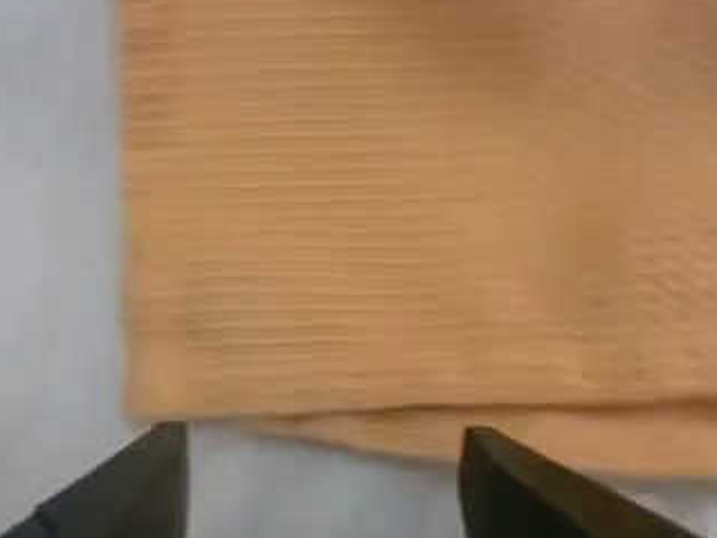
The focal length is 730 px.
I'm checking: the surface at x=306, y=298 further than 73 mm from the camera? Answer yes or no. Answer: yes
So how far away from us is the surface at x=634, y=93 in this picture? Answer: The depth is 16 cm.
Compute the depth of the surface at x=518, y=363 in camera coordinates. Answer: About 14 cm from the camera.
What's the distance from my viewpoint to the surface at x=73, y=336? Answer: Around 15 cm.
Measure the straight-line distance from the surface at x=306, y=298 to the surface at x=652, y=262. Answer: The distance is about 7 cm.
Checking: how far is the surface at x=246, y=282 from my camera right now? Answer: Depth: 15 cm.
